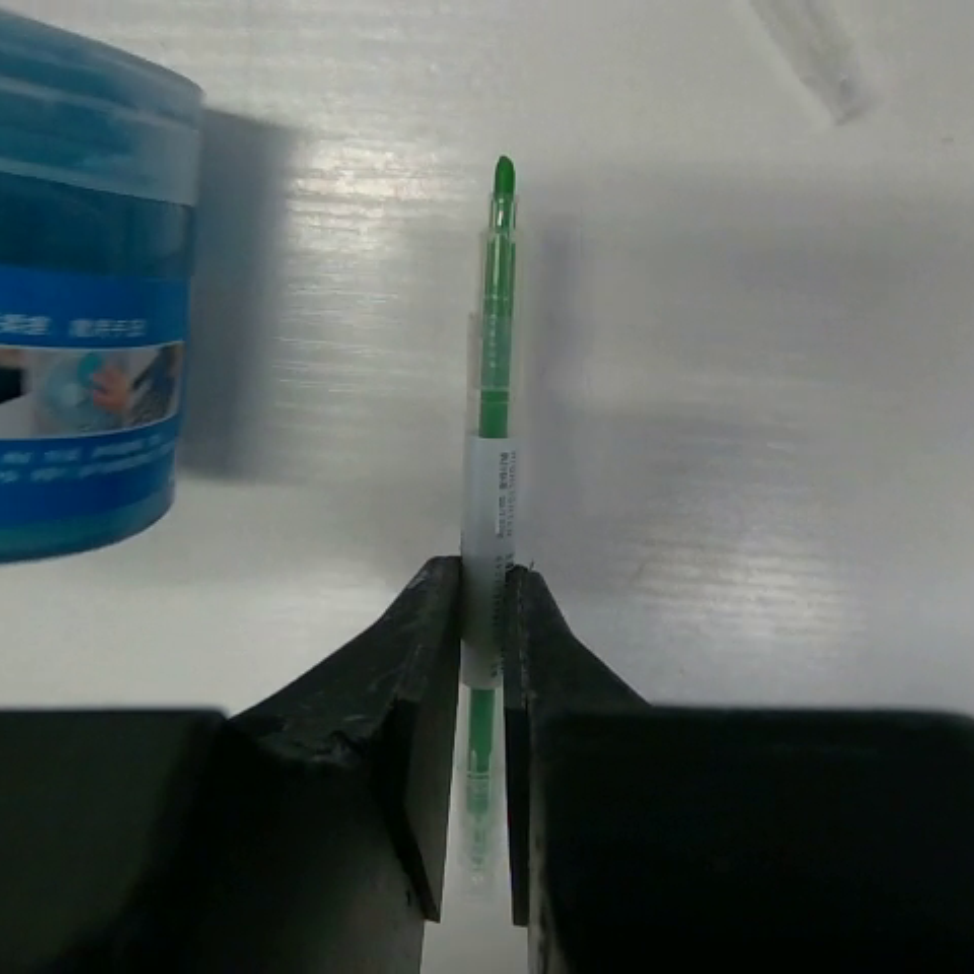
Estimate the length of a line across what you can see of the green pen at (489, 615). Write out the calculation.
Physical span ~ 14.0 cm
Opposite edges: (489, 226), (489, 851)
Span in the image = 851 - 226 = 625 px
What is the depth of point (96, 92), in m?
0.103
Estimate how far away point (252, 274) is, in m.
0.155
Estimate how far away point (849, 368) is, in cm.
16.6
